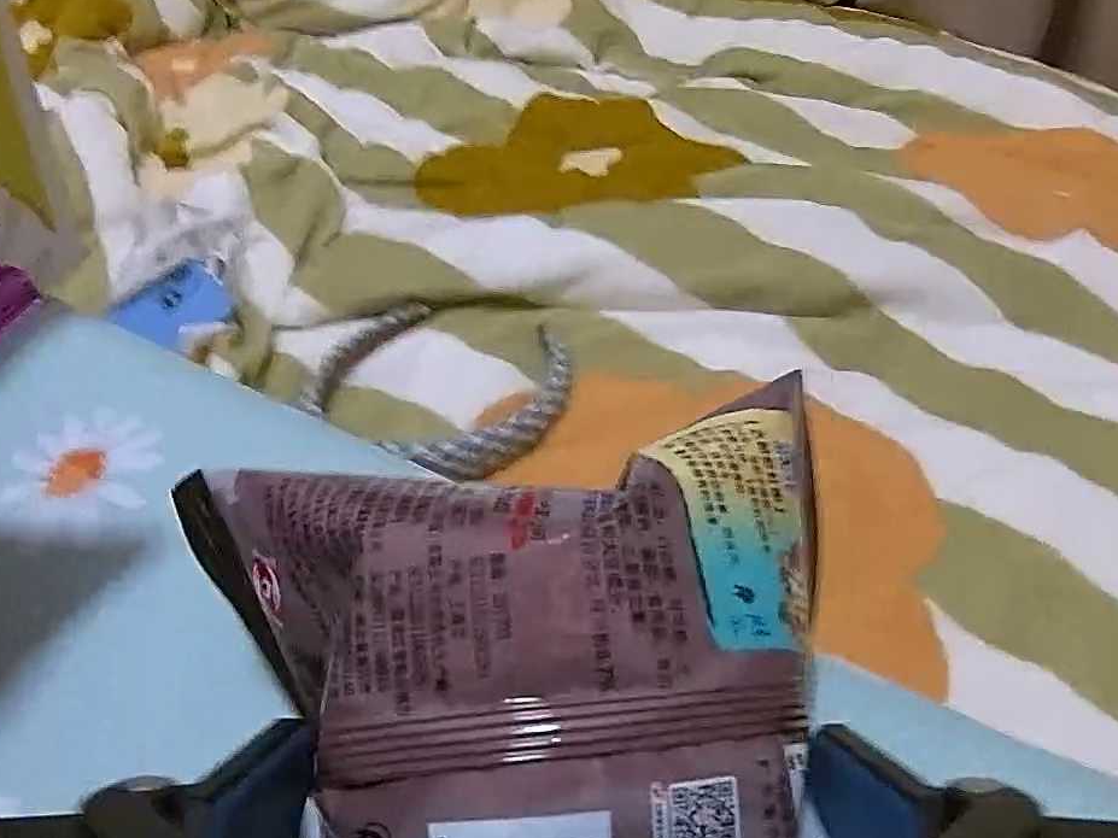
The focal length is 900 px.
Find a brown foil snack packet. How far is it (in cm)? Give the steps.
Location: (542, 628)
Edges: (315, 751), (809, 669)
Size in the image = sqrt((809 - 315)**2 + (751 - 669)**2) = 501 px
Actual size ~ 6.5 cm
Distance from the camera = focal length * actual size / size in the image = 900 * 6.5 / 501 = 11.7 cm
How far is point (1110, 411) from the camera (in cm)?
48.0
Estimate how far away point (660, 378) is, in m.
0.504
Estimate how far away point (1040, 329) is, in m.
0.533
